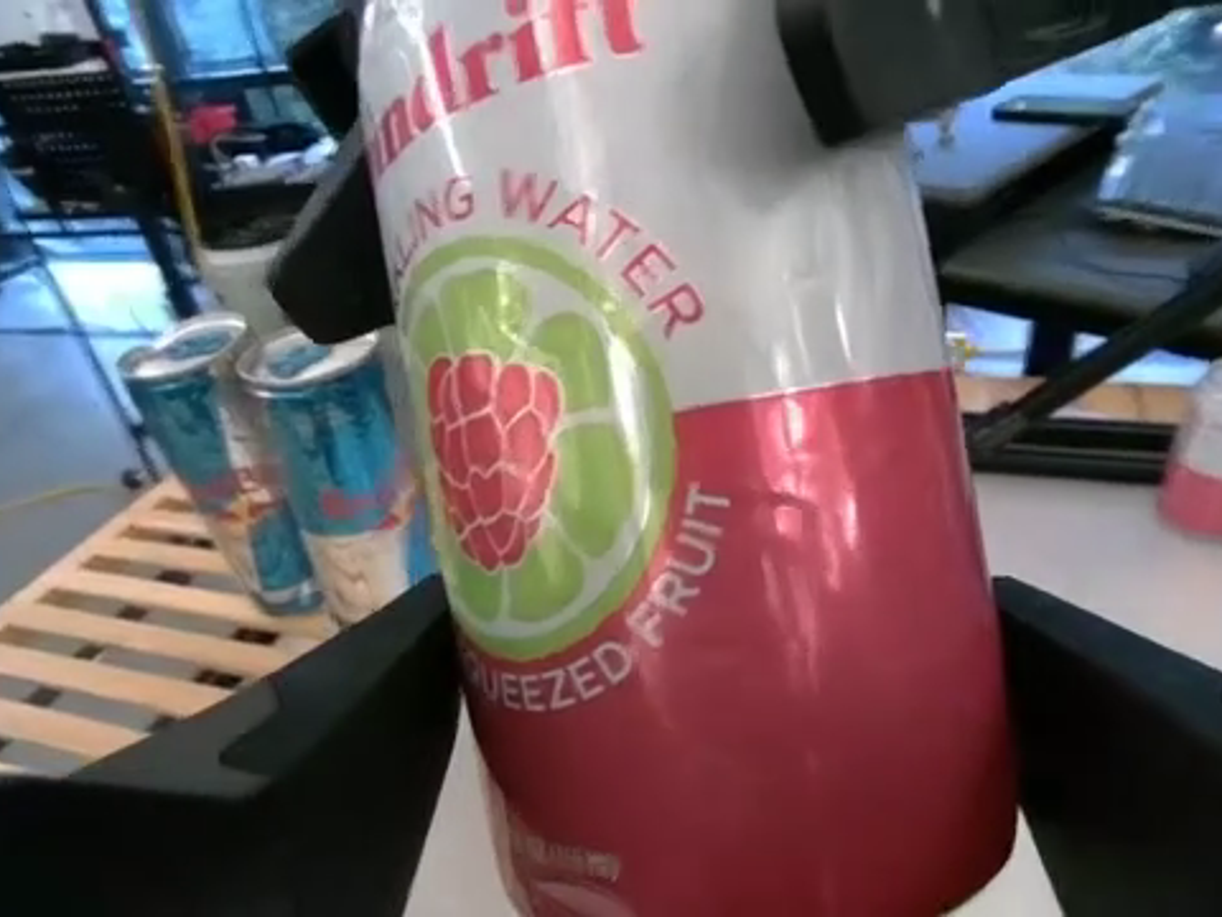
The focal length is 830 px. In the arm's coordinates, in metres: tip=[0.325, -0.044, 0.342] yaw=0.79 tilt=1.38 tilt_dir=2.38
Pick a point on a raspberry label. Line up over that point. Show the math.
Raspberry label: at (495, 459)
Spot straight below the gripper: (702, 610)
Gap right in the image ≈ -0.019 m
Gap up in the image ≈ -0.016 m, ignoring height (the point only appears above the landing spot because of the viewpoint)
Image right, in the arm's axes = (cos(yaw), sin(yaw)) = (cos(0.79), sin(0.79)) = (0.704, 0.710)
Image up, in the arm's axes = (-sin(yaw), cos(yaw)) = (-0.710, 0.704)
Move = gap right × image right + gap up × image up = -0.019 × (0.704, 0.710) + (-0.016) × (-0.710, 0.704) = (-0.002, -0.025) m
Goal = tip + move = (0.325, -0.044) + (-0.002, -0.025) = (0.323, -0.069) m
Distance to move = √((-0.002)² + (-0.025)²) = 0.025 m
Lined up before moving (within 0.02 m)? 0.025 ≥ 0.02, so no
